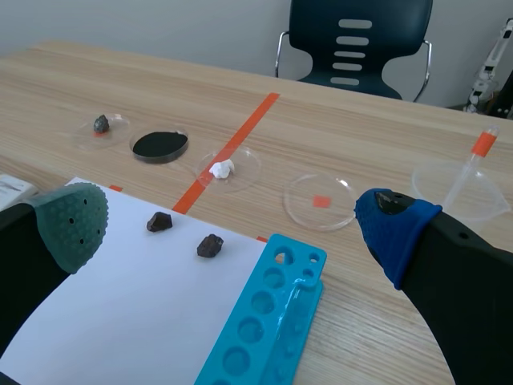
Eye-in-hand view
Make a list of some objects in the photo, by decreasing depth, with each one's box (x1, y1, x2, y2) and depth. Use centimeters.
- dark blue chair: [275, 0, 433, 102]; 113.0 cm
- clear petri dish: [71, 114, 131, 151]; 50.5 cm
- dark brown rock: [94, 115, 110, 134]; 50.4 cm
- black powder dish: [130, 130, 188, 164]; 48.2 cm
- clear petri dish: [196, 146, 261, 193]; 45.4 cm
- white crumpled piece: [209, 159, 234, 179]; 42.6 cm
- clear petri dish: [283, 173, 357, 231]; 40.2 cm
- dark brown rock: [147, 212, 172, 232]; 36.2 cm
- dark brown rock: [197, 234, 224, 258]; 33.5 cm
- white paper sheet: [0, 188, 265, 385]; 30.7 cm
- plastic pipette: [442, 126, 499, 212]; 28.0 cm
- blue plastic tube rack: [195, 234, 326, 385]; 21.4 cm

